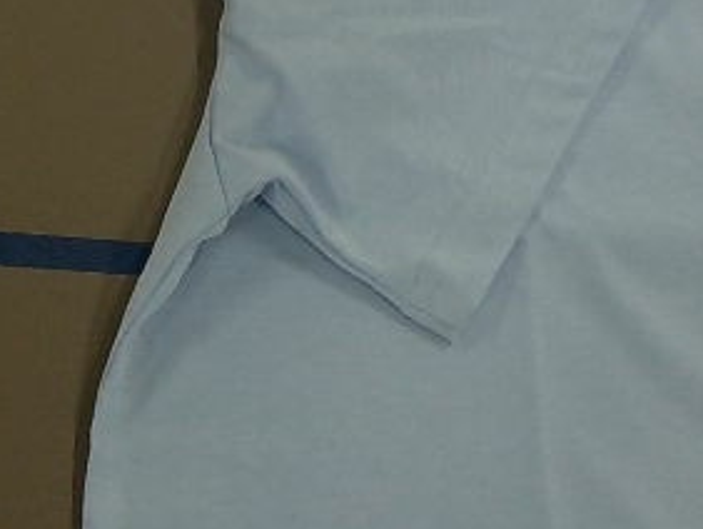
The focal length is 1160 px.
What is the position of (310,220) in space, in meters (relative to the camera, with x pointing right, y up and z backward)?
(-0.013, 0.013, -0.357)

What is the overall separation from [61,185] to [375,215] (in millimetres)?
97

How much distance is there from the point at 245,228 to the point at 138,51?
6.6 centimetres

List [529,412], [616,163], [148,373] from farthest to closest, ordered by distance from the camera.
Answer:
[616,163], [529,412], [148,373]

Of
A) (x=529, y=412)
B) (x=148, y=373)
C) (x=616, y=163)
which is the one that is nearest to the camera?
(x=148, y=373)

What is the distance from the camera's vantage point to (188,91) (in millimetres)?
360

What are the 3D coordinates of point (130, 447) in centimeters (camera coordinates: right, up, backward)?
(-6.2, -5.1, -33.0)

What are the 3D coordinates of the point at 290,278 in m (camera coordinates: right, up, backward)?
(-0.019, -0.004, -0.355)

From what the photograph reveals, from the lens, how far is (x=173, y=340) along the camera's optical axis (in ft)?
1.117

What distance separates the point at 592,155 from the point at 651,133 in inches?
0.99

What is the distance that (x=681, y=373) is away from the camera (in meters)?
0.386

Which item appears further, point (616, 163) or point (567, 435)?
point (616, 163)

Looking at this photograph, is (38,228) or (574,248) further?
(574,248)

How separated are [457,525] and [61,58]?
18.4 cm

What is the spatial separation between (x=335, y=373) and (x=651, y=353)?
106mm

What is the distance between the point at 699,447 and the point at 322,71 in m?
0.169

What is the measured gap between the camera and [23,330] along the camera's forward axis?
0.329 metres

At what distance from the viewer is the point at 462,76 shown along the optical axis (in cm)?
38.6

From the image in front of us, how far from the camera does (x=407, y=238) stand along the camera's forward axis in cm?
36.7

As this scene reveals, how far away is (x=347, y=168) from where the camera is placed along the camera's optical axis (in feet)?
1.202

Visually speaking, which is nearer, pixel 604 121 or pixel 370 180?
pixel 370 180

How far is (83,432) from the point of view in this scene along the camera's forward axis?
0.329 m

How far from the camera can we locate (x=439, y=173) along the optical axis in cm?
37.6
